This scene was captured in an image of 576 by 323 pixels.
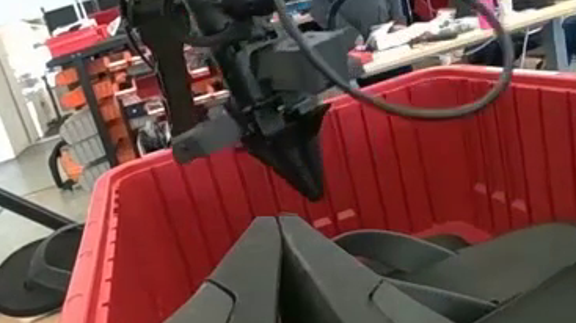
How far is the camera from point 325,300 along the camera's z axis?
0.231 ft

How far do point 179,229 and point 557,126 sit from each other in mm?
392

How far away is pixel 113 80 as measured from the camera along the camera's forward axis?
2409 millimetres

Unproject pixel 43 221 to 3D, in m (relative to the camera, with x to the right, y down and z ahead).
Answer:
(-0.373, 0.093, 0.732)

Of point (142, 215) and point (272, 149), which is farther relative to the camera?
point (142, 215)

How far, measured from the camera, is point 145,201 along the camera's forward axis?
0.551 m

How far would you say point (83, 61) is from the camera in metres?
2.397

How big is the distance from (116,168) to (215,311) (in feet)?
1.694

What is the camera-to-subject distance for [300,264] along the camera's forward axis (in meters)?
0.082

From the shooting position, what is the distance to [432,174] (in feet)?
2.105

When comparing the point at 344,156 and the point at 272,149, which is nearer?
the point at 272,149

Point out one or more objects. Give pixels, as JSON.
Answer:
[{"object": "slides", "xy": [506, 275]}]

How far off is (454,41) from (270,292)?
8.358 feet

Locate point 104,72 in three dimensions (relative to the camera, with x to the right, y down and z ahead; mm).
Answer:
(-917, -441, 2424)

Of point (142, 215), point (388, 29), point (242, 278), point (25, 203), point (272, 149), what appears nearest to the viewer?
point (242, 278)

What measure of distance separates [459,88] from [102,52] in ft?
6.881

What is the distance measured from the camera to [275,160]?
1.396ft

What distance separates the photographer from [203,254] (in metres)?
0.594
